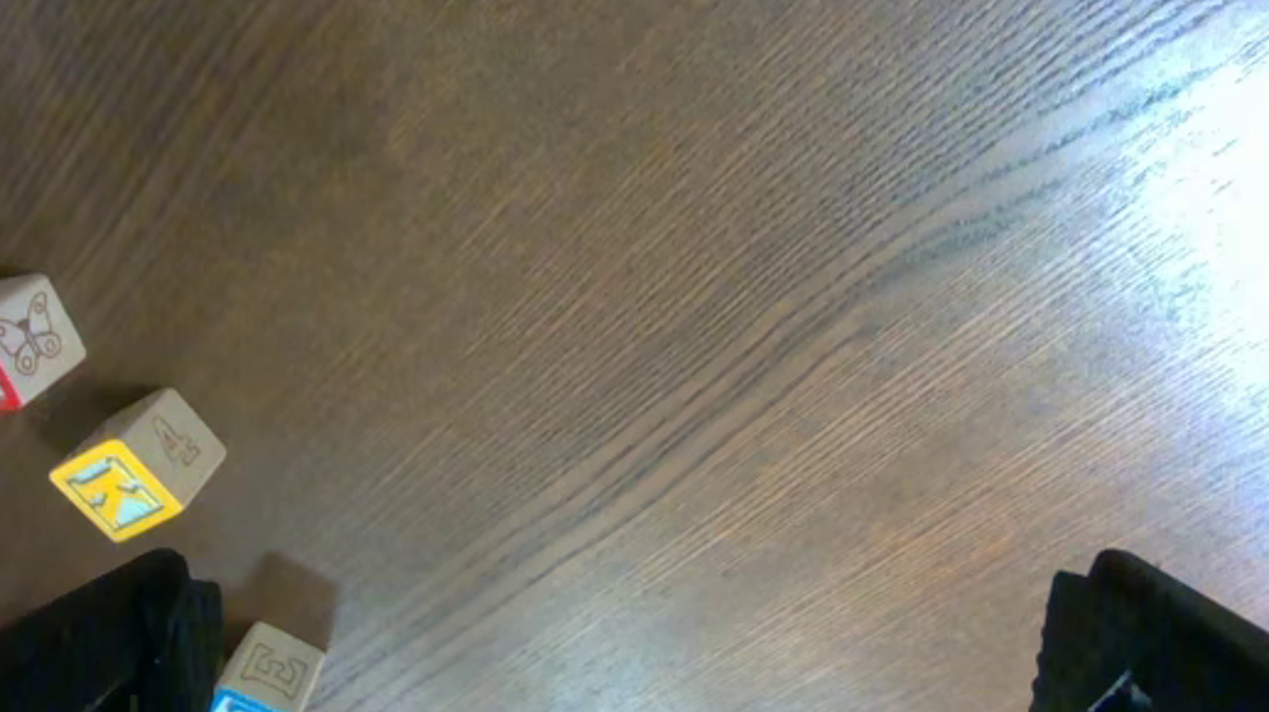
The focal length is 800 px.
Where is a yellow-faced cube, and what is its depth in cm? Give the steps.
Pixel: (150, 455)
Edges: (102, 424), (183, 510)
Size in the image = √((183 − 102)² + (510 − 424)²) = 118 px
True size ≈ 3.5 cm
Depth = focal length × true size / size in the image = 800 × 3.5 / 118 = 23.7 cm
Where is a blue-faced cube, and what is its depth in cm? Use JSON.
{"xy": [266, 683], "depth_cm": 28.3}
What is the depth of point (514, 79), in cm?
21.0
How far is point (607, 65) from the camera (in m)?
0.208
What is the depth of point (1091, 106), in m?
0.206
